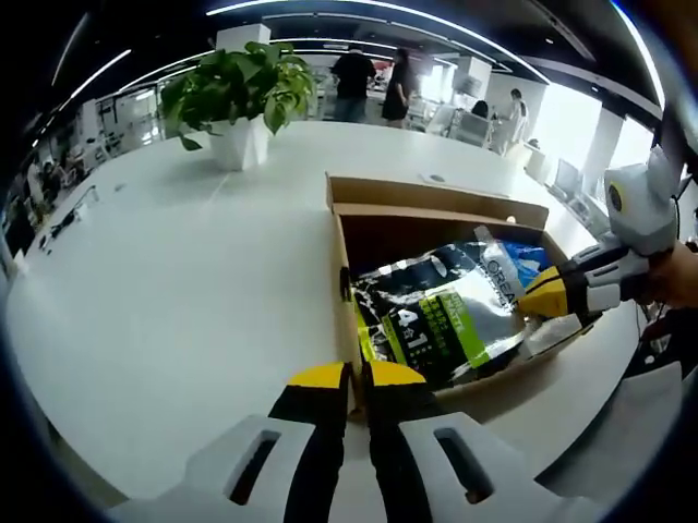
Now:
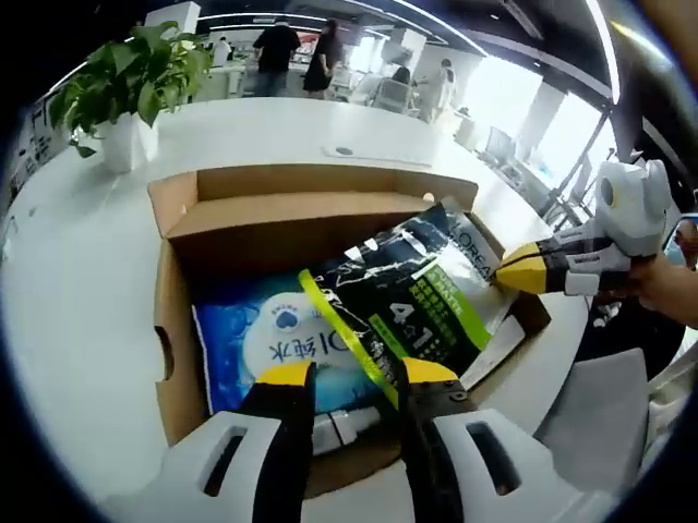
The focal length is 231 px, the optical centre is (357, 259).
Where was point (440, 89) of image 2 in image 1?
[514, 123]
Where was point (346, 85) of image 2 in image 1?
[421, 115]
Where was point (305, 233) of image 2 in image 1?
[437, 229]
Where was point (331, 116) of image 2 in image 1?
[419, 145]
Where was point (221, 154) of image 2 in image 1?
[333, 168]
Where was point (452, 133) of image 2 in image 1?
[522, 166]
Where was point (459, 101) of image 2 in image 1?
[529, 133]
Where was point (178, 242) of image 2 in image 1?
[347, 218]
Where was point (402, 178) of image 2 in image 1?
[490, 203]
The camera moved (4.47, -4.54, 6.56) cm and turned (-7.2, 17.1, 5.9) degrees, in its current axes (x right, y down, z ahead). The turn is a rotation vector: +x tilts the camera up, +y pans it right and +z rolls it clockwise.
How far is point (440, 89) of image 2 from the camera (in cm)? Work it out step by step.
Match in image 1: (514, 123)
Lens distortion: too large to triangulate
Depth ≈ 268.2 cm
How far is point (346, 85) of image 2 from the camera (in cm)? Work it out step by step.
Match in image 1: (421, 115)
Lens distortion: too large to triangulate
Depth ≈ 343.1 cm
